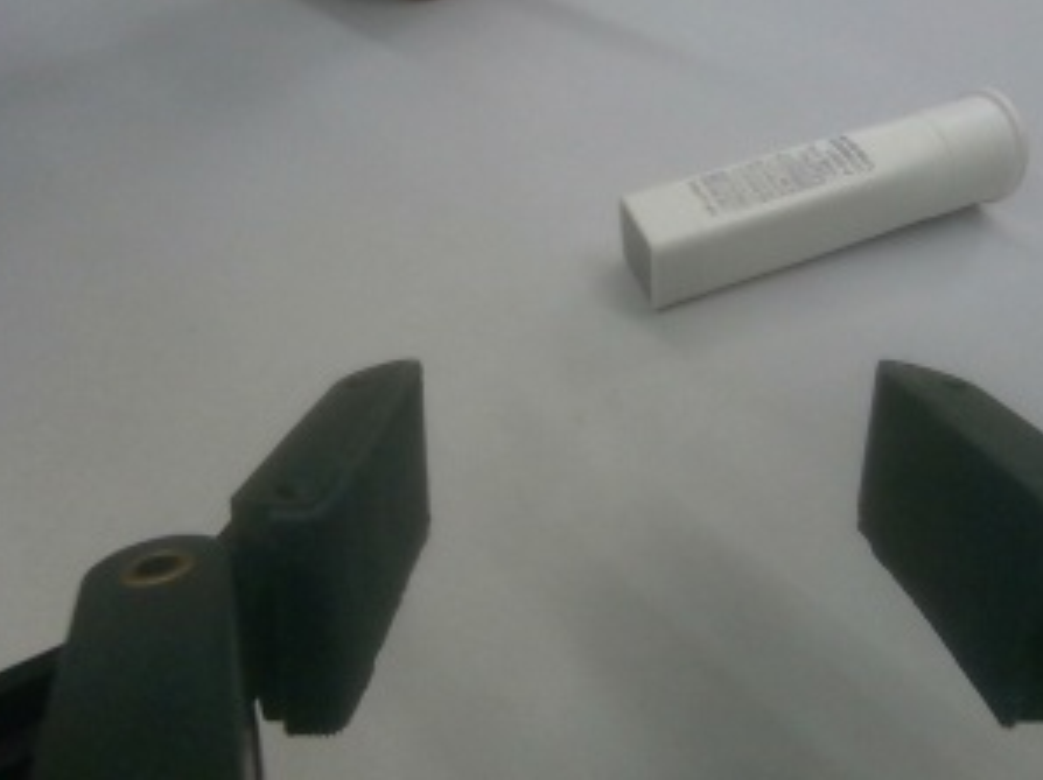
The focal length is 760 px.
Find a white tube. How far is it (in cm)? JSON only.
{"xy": [747, 218], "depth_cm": 15.8}
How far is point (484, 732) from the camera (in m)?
0.117
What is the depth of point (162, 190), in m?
0.208
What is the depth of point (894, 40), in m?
0.234
